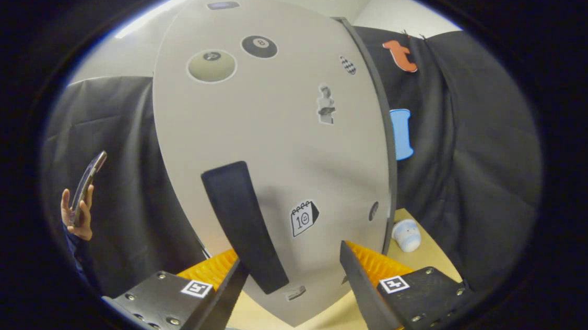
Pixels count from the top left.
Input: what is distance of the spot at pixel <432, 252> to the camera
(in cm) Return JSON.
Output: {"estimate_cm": 47.3}
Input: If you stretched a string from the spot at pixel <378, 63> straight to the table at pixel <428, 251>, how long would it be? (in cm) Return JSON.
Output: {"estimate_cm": 116.0}
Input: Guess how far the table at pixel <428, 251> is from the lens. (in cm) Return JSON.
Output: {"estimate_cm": 49.2}
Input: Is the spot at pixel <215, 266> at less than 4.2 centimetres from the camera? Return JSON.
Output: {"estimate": false}
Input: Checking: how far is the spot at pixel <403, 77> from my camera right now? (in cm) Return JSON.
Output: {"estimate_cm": 74.1}
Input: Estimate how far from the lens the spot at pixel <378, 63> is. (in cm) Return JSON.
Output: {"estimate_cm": 73.5}
